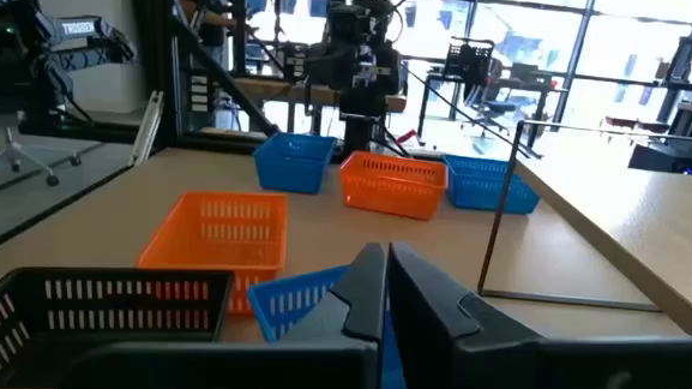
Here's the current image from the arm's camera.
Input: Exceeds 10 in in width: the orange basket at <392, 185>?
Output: Nope
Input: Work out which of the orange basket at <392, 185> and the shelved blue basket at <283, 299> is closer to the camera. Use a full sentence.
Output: Comparing the orange basket at <392, 185> and the shelved blue basket at <283, 299>, the smaller distance from the camera belongs to the shelved blue basket.
